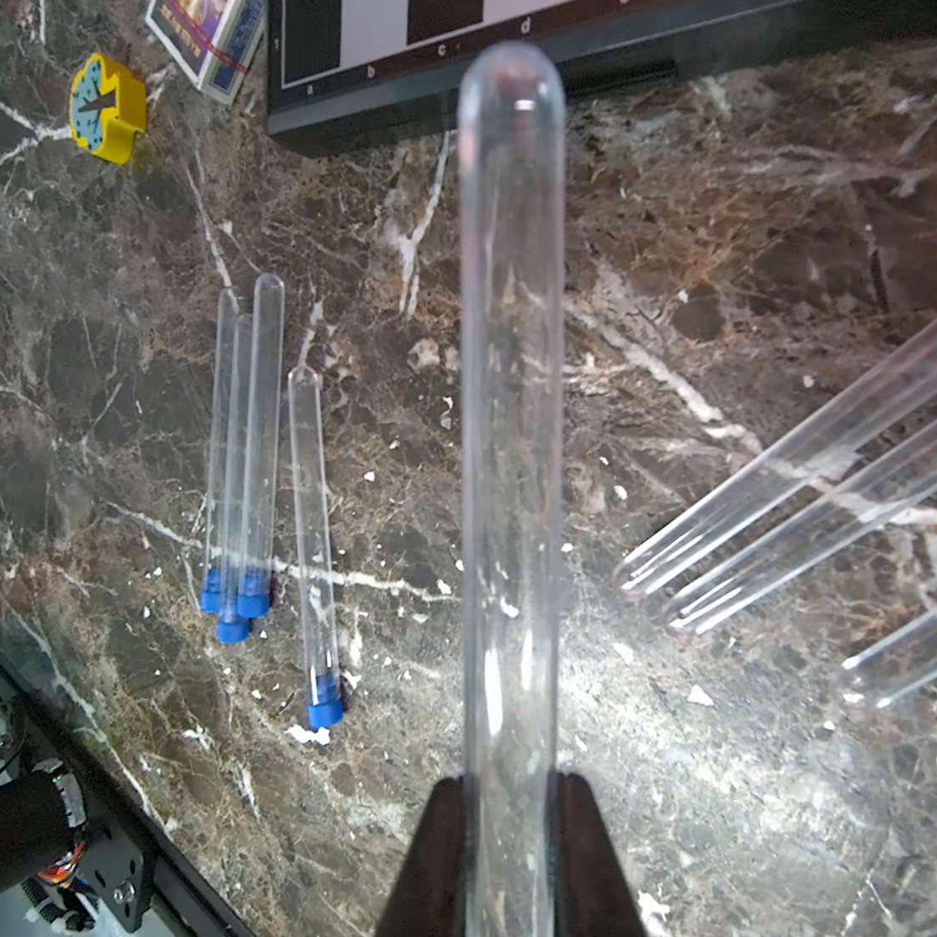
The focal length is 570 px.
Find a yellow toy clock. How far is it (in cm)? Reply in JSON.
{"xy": [107, 92], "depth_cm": 31.5}
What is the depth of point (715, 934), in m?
0.20
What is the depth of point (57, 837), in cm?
39.3
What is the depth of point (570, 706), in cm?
21.9
